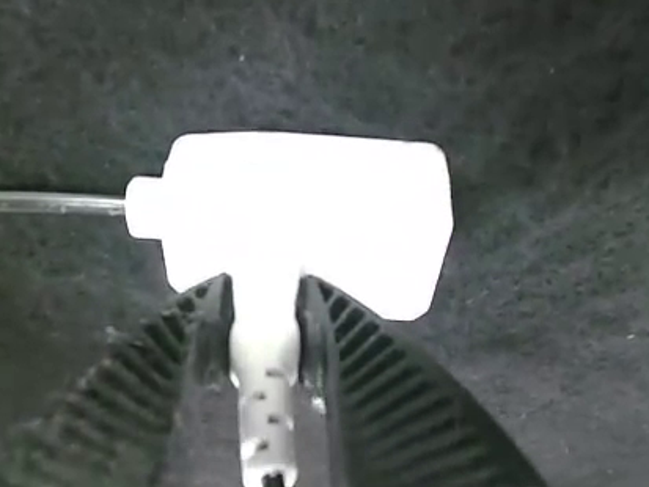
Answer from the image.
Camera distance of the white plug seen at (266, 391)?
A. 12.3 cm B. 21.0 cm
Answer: A
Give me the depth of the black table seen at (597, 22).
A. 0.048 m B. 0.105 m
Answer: B
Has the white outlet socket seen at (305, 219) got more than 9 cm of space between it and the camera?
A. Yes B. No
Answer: A
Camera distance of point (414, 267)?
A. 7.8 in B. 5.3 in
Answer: B
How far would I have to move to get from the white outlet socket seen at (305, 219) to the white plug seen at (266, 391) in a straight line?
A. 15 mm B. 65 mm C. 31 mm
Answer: C
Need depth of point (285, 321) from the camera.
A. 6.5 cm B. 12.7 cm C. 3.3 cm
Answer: B
